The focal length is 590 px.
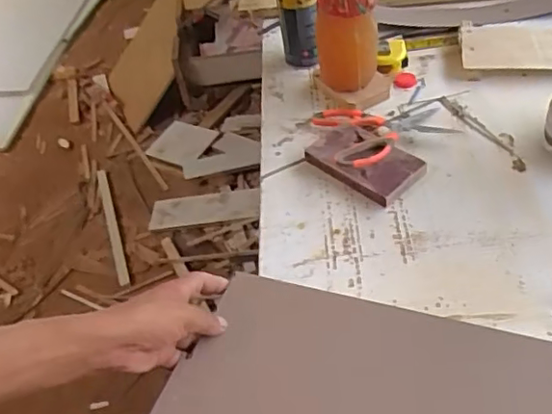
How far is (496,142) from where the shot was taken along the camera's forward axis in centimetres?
74.5

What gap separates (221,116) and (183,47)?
563 mm

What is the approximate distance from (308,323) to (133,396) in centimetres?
98.6

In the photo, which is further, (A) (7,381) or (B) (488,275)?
(B) (488,275)

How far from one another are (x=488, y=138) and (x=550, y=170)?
94mm

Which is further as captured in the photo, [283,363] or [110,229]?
[110,229]

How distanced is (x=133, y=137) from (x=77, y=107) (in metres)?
0.39

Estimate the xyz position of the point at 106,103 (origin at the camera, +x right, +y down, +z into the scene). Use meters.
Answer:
(-0.608, -0.378, 2.205)

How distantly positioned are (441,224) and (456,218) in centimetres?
2.0

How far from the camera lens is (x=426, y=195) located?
692 mm

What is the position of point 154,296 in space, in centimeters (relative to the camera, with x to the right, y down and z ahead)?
(-10.2, 7.5, 52.1)

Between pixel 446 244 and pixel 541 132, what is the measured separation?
0.23 metres

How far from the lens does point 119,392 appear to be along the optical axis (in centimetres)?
143.4

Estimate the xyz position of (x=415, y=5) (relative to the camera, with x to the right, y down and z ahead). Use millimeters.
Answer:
(245, -354, 996)

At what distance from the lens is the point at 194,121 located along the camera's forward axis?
6.962 ft

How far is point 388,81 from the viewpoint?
85.6 cm

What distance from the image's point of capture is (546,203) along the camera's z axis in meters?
0.66

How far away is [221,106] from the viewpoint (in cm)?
216.3

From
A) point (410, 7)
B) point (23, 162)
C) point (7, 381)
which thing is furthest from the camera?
point (23, 162)

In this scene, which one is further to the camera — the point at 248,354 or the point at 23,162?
the point at 23,162

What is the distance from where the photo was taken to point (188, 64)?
1.58 meters

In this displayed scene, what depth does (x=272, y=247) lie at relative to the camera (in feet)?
2.20

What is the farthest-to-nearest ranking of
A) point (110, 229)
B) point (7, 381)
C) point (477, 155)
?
point (110, 229), point (477, 155), point (7, 381)
